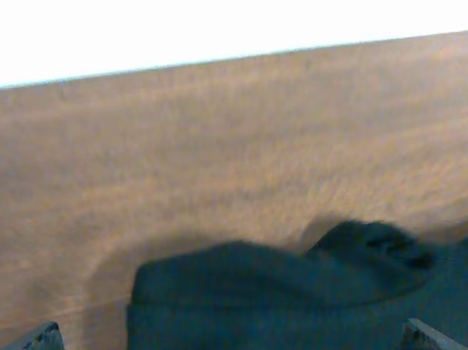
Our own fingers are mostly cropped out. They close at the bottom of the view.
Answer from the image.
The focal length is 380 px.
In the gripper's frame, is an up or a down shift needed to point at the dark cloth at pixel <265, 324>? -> In the end effector's frame, the vertical direction toward the dark cloth at pixel <265, 324> is down.
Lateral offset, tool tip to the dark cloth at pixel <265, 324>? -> Roughly 0.6 in right for the dark cloth at pixel <265, 324>.
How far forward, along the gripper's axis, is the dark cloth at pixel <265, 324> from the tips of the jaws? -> About 2.9 in along the axis.
